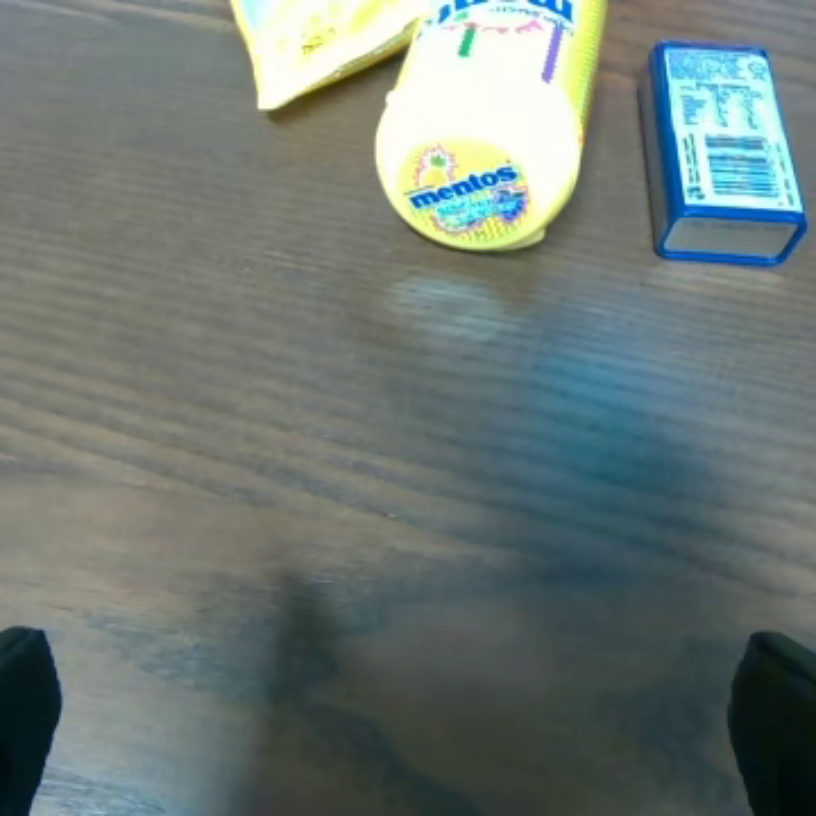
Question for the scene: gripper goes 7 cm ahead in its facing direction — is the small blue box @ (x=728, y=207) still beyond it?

yes

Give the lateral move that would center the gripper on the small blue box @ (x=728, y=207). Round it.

right 10 cm

